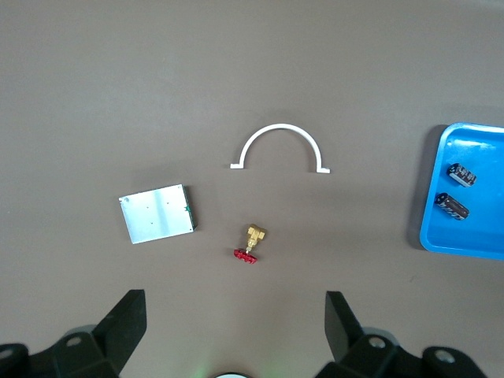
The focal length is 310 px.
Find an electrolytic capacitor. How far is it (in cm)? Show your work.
Position in the image: (445, 201)
Edges: (437, 195), (465, 217)
Size in the image = √((465 − 437)² + (217 − 195)²) = 36 px
Actual size ≈ 6.9 cm
Depth = focal length × actual size ÷ size in the image = 310 × 6.9 ÷ 36 = 59.4 cm
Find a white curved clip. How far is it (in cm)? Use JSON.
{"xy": [279, 126], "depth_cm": 59.7}
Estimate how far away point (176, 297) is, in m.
0.672
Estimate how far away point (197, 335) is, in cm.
68.7
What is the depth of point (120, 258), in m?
0.659
